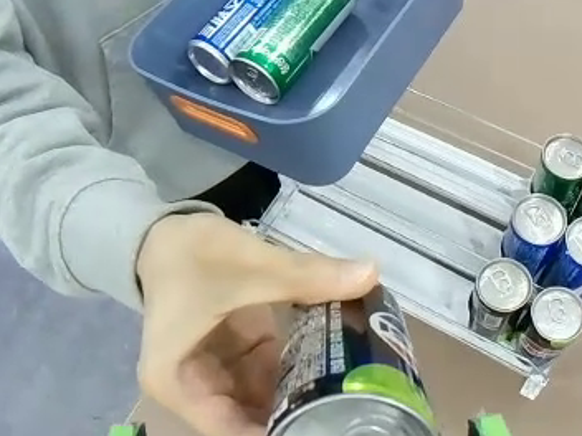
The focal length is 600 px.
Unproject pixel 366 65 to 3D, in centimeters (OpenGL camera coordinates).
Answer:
(5.1, 10.6, -40.1)

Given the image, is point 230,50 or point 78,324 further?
point 78,324

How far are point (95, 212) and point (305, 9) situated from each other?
0.263 metres

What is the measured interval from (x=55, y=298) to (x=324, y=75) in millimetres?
1511

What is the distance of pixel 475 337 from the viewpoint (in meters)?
0.598

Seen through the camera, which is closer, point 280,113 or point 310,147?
point 310,147

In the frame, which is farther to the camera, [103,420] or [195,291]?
[103,420]

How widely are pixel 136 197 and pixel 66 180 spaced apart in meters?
0.056

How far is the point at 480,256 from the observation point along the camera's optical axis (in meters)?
0.647

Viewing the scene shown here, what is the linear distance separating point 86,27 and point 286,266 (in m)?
0.366

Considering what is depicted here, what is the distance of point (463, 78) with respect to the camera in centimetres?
75.9

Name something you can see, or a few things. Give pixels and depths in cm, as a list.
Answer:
- black Pepsi can (349, 415): 18.1 cm

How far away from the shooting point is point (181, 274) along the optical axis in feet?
0.912

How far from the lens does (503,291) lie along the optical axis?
50.9cm

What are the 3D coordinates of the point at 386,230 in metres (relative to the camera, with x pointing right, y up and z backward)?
(0.110, -0.014, -0.684)

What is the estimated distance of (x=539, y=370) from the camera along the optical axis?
56.6 centimetres

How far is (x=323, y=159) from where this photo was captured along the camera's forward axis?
427 mm

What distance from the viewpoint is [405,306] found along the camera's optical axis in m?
0.638
